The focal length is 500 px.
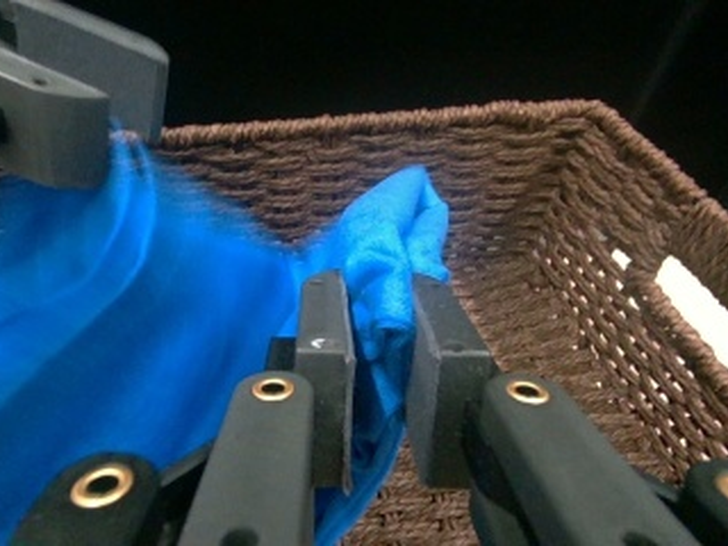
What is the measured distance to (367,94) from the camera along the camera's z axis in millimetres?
936

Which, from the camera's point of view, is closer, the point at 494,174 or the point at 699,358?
the point at 699,358

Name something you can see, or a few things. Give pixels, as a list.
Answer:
- cloth (64,342)

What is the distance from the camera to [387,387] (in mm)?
89

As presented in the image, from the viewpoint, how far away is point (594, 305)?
0.291m

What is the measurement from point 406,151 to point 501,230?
10.0 cm

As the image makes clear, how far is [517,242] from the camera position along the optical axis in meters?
0.341

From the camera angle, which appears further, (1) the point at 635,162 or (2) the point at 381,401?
(1) the point at 635,162

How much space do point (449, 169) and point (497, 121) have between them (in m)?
0.034

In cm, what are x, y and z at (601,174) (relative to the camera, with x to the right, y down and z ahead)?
(12.5, -5.3, 27.3)

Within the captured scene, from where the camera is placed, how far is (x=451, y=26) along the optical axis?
0.896 metres

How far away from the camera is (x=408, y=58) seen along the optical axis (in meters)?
0.913

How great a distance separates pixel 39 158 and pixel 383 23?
2.858 feet

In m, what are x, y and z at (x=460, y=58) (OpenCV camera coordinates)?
(0.179, -0.403, 0.943)

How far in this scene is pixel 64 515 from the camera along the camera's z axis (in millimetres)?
48

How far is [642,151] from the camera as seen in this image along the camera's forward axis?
246mm

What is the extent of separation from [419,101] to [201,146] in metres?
0.822

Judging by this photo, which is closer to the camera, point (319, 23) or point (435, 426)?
point (435, 426)
